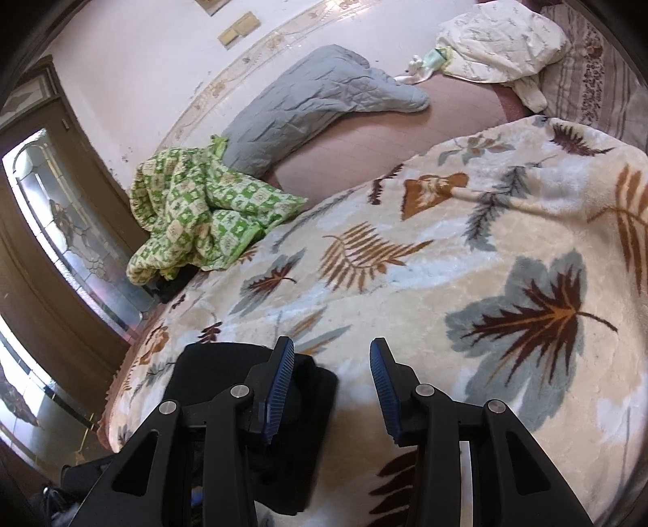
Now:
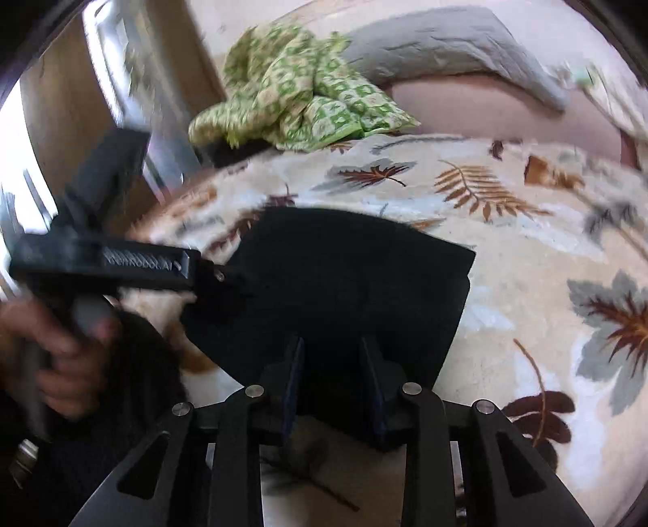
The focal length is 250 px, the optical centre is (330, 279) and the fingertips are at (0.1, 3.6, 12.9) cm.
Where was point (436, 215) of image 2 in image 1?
[319, 306]
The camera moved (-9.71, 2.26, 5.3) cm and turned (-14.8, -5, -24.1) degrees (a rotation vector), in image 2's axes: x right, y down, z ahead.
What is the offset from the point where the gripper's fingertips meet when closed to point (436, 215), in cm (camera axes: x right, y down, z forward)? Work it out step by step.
In image 1: (319, 306)
Lens distortion: too large to triangulate
Depth by eye ≈ 24.1 cm
Right of the camera ≈ 11.2 cm
Down from the camera ≈ -6.7 cm
Offset = (right, down, depth) - fingertips = (11.2, -6.7, 24.1) - (0.1, 3.6, 12.9) = (11.1, -10.3, 11.2) cm
Between the fingers? no
